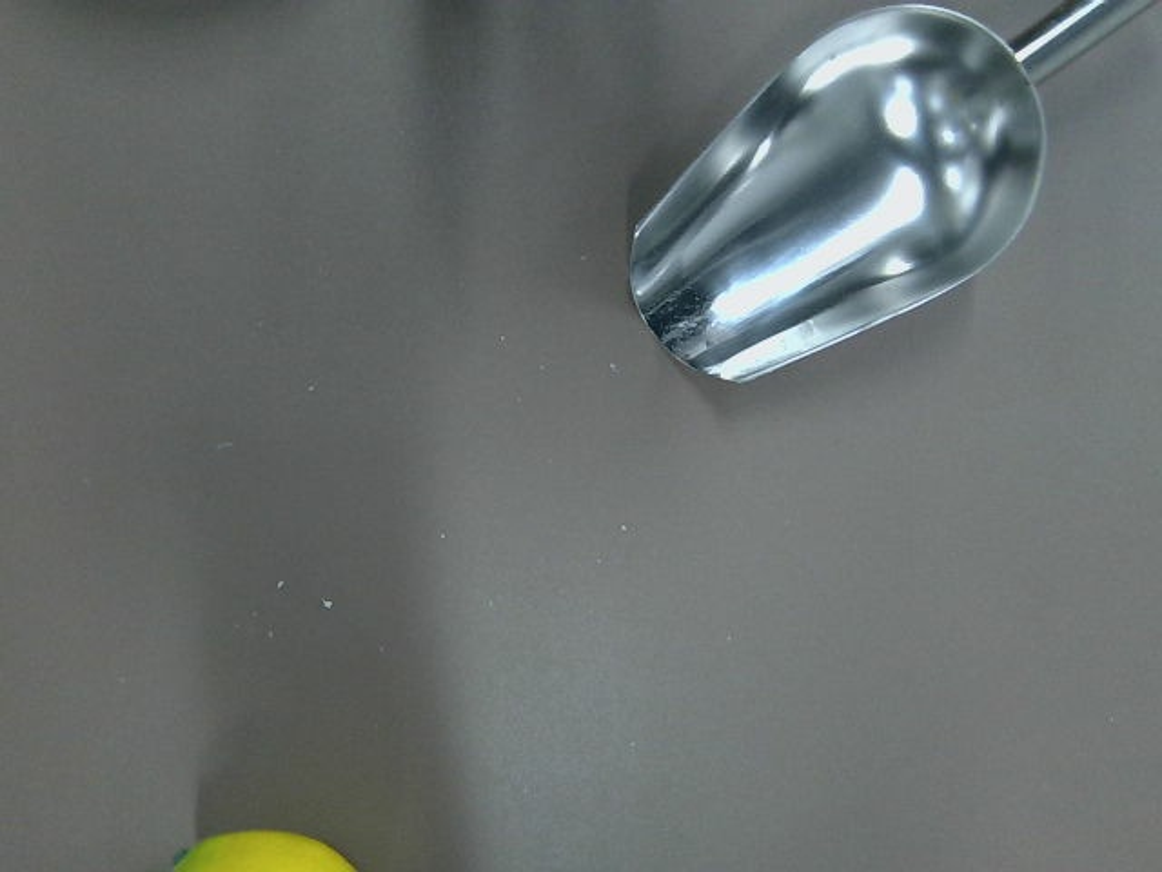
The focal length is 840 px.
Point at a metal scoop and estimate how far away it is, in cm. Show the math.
Pixel: (854, 182)
Opposite edges: (798, 57), (991, 262)
Size in pixels = √((991 − 798)² + (262 − 57)²) = 282 px
True size ≈ 10.0 cm
Depth = focal length × true size ÷ size in pixels = 840 × 10.0 ÷ 282 = 29.8 cm
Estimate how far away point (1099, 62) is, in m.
0.33
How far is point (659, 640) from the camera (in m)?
0.34
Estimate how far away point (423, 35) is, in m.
0.32
